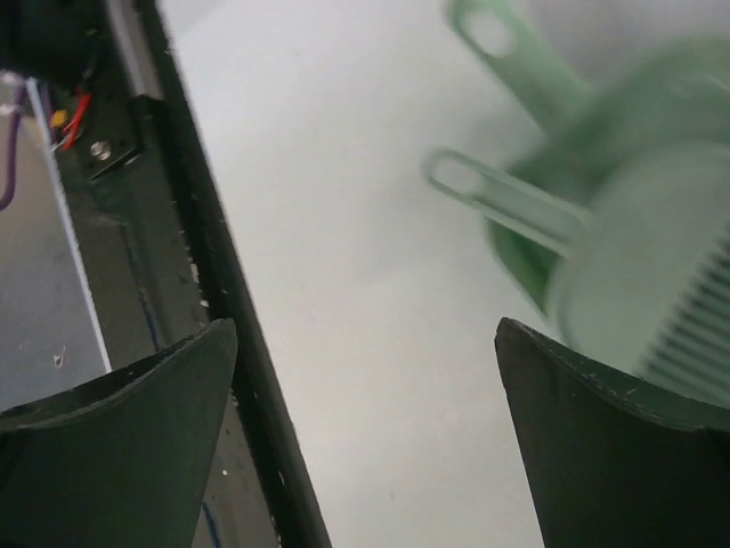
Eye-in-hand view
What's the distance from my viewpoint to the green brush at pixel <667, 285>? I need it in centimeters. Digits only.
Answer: 21.7
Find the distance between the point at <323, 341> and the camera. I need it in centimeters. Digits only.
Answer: 30.1
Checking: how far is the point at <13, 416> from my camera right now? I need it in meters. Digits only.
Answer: 0.072
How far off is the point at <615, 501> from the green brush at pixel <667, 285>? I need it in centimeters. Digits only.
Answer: 17.7
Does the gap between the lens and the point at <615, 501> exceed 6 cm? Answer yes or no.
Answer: Yes.
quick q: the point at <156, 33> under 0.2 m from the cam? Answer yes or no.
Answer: No.
